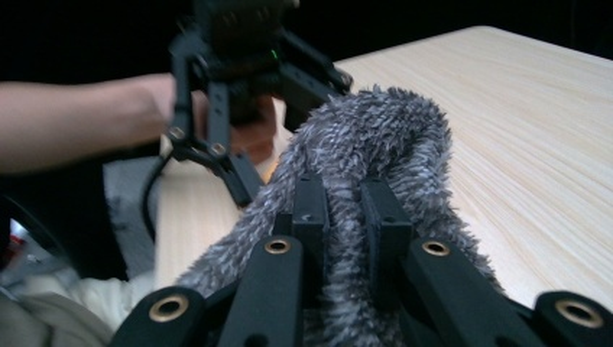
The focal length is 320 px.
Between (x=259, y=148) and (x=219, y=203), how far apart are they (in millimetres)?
101

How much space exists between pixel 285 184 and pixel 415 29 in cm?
71.0

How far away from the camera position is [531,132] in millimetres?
326

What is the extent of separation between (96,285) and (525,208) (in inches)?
16.92

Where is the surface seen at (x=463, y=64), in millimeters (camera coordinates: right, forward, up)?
(238, 472, 165)

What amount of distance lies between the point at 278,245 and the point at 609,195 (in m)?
0.308

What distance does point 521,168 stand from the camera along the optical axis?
287 mm

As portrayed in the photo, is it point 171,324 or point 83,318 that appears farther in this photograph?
point 83,318

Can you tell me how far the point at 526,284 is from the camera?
20.4 cm

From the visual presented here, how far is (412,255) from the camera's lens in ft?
0.216

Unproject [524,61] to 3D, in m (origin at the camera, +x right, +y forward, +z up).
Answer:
(0.317, 0.454, 0.163)

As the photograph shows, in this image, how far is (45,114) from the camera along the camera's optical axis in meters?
0.265

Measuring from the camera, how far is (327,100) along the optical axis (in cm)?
17.8

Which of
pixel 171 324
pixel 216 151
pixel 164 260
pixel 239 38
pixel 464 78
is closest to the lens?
pixel 171 324

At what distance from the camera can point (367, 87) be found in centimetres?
45.5

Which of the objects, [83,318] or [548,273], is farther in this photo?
[83,318]

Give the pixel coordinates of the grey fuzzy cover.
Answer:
(369, 158)

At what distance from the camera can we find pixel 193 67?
182mm
